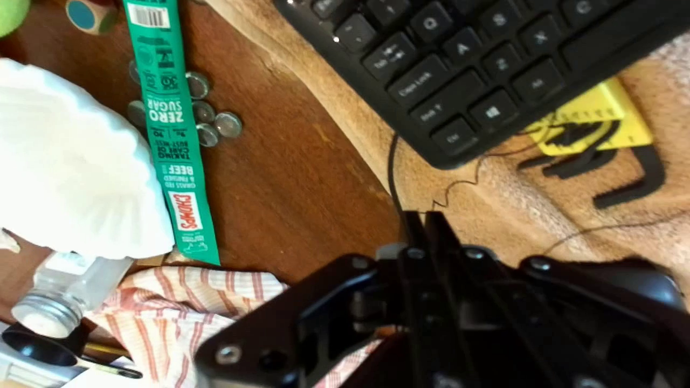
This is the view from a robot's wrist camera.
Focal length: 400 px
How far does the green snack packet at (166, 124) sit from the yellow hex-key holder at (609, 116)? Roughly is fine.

approx. 27 cm

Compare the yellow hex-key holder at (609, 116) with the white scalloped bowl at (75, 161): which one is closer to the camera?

the yellow hex-key holder

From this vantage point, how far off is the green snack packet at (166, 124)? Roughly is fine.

approx. 27 cm

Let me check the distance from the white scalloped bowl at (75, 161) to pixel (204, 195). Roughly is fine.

approx. 11 cm

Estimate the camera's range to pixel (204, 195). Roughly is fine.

approx. 32 cm

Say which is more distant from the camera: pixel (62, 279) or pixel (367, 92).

pixel (62, 279)

